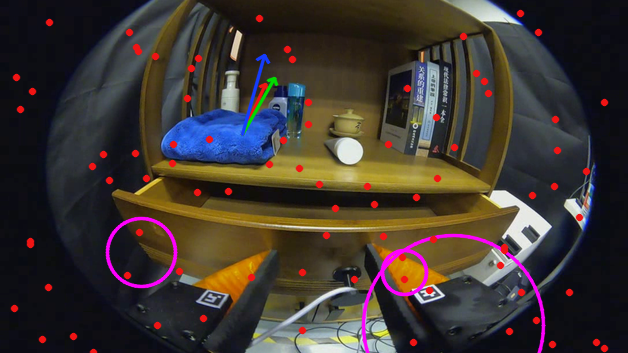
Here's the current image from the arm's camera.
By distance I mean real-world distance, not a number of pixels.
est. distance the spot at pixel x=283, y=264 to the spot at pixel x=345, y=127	15.6 inches
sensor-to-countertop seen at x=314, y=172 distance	9.2 inches
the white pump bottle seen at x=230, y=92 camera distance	15.0 inches
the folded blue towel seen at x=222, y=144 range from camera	8.3 inches
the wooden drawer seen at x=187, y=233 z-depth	5.1 inches
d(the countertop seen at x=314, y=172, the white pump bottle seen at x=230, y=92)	13.3 inches
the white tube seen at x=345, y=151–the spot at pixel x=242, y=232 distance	7.3 inches
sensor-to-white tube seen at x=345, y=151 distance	10.2 inches
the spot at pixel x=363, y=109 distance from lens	20.4 inches
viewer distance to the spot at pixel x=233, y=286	3.3 inches
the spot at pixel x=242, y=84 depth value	18.9 inches
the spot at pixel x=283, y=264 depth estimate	5.5 inches
